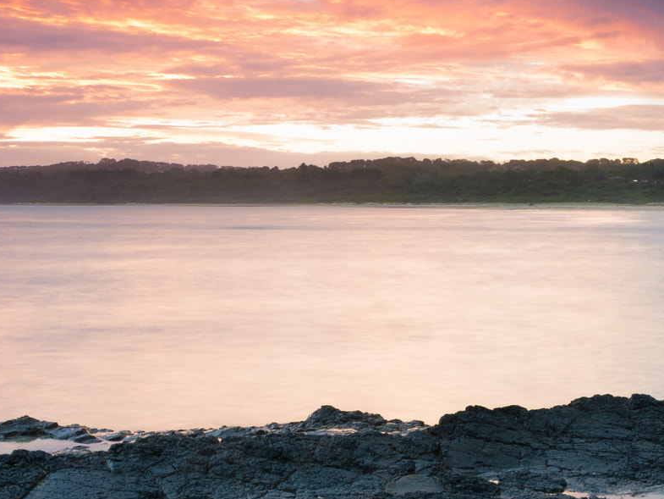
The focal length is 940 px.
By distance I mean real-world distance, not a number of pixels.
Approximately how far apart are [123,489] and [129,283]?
15596 millimetres

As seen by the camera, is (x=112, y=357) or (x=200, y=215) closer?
(x=112, y=357)

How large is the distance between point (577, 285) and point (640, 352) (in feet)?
26.1

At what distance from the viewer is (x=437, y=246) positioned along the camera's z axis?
33701mm

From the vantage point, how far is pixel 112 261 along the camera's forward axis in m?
27.2

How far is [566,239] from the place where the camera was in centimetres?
3767

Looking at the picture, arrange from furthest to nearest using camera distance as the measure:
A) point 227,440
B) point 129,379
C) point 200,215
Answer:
1. point 200,215
2. point 129,379
3. point 227,440

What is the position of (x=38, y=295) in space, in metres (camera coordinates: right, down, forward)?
(-5.74, 0.90, 18.20)

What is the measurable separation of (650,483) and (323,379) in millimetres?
4626

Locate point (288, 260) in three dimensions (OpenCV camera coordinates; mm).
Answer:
(-1297, 328, 27159)

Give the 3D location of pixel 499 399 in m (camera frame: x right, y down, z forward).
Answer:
(1.57, 1.42, 9.03)

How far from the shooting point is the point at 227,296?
18.1 metres

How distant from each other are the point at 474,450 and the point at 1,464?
116 inches

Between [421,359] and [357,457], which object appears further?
[421,359]

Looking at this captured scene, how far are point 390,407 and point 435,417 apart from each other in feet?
1.92

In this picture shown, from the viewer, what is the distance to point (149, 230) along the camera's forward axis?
50154 mm

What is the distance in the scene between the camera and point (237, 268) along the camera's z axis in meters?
24.6

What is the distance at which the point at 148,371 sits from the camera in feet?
34.1

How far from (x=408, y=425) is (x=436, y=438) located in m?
1.02

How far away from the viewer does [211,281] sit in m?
21.0

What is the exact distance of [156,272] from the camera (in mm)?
23368

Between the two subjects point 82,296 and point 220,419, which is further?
point 82,296

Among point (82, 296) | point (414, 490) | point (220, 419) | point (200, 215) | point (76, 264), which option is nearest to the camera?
point (414, 490)
